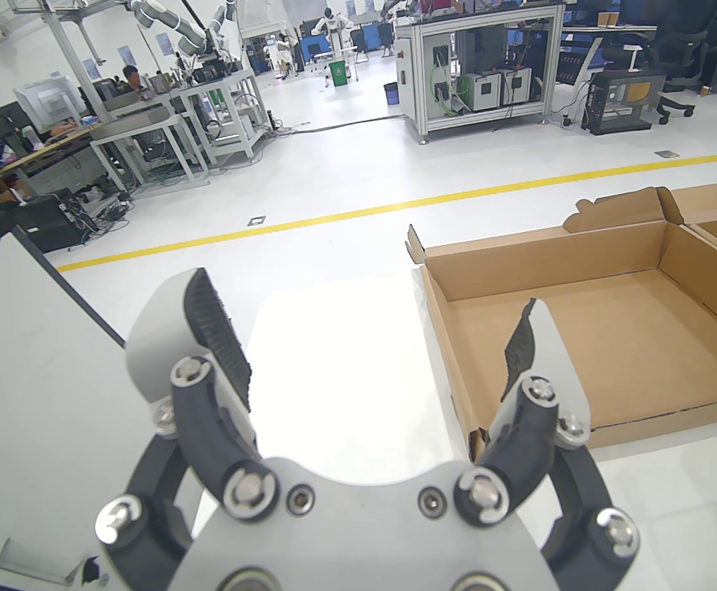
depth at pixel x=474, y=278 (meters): 0.398
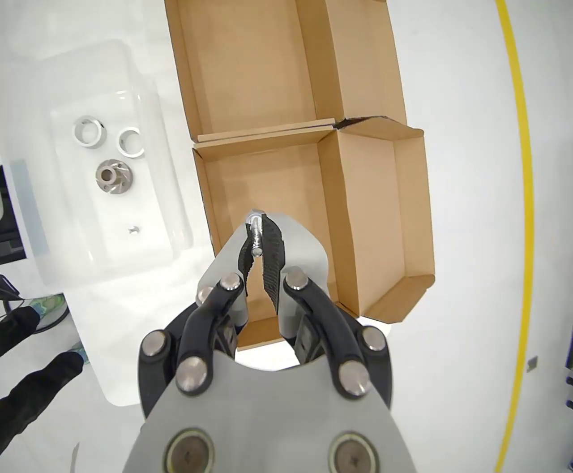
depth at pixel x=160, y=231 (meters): 0.371
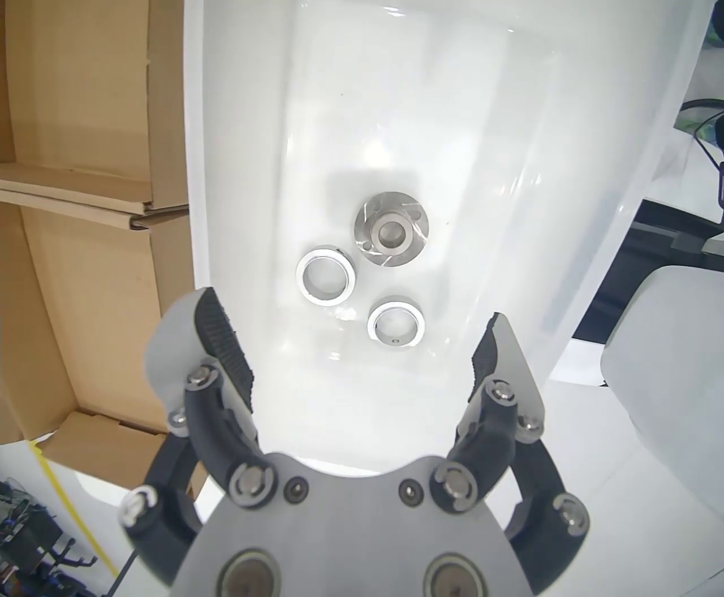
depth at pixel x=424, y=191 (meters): 0.198
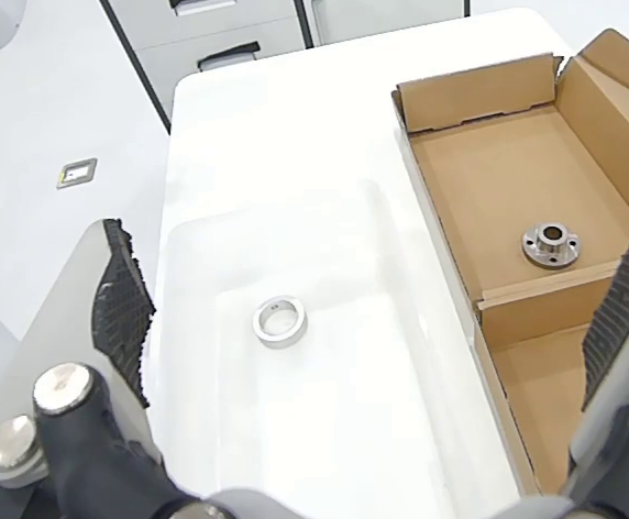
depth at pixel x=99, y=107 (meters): 2.125
